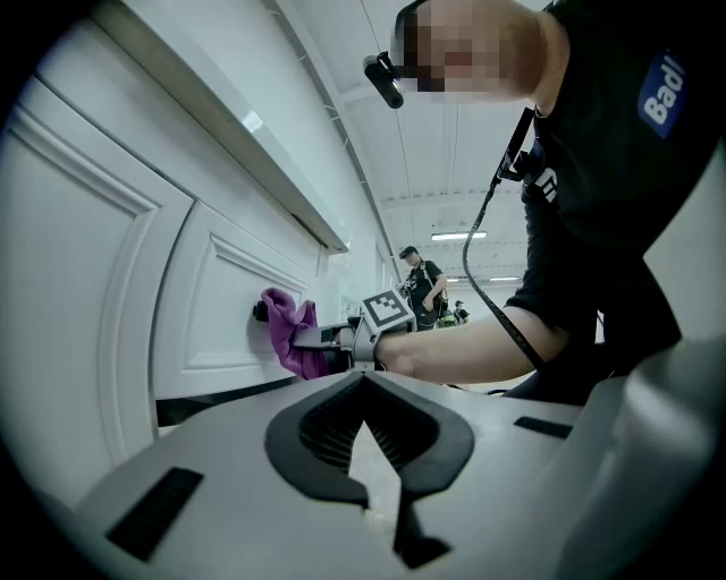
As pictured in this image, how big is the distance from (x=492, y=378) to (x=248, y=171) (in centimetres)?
46.7

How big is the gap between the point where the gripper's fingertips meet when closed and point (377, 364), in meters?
0.123

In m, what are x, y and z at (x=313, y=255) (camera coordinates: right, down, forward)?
(-0.122, -0.081, 0.403)

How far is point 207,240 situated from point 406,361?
0.291 metres

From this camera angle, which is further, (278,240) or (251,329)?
(278,240)

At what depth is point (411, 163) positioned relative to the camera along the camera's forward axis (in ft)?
7.536

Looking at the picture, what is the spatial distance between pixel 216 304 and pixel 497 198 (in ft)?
12.592

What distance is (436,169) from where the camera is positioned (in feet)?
7.629

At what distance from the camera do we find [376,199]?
2.850 metres

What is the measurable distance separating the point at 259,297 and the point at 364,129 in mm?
2674

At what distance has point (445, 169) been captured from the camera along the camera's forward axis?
90.16 inches

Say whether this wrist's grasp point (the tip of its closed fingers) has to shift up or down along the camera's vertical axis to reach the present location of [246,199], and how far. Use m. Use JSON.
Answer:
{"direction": "up", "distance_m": 0.189}

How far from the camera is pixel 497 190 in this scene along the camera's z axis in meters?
2.386

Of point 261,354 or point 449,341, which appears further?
point 261,354

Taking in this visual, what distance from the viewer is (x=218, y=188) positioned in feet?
0.544

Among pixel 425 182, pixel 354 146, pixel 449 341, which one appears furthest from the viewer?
pixel 425 182

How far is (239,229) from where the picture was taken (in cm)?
20.5

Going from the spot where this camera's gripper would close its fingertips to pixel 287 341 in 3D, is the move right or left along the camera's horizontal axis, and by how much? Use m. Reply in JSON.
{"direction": "left", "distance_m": 0.125}

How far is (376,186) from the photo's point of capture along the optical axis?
2.699m

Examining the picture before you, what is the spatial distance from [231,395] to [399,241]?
462.5 centimetres

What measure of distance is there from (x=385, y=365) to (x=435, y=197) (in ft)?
11.269

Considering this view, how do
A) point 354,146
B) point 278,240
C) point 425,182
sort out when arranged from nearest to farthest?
point 278,240 < point 354,146 < point 425,182

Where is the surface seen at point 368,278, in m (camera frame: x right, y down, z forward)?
(0.065, -0.161, 2.600)

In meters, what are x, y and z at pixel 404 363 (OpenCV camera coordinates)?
(0.053, 0.098, 0.210)

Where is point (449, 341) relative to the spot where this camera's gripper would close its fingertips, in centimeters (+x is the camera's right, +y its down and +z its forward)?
(10.4, 1.6, 9.5)

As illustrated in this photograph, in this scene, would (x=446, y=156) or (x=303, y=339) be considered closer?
(x=303, y=339)

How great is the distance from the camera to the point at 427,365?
202 millimetres
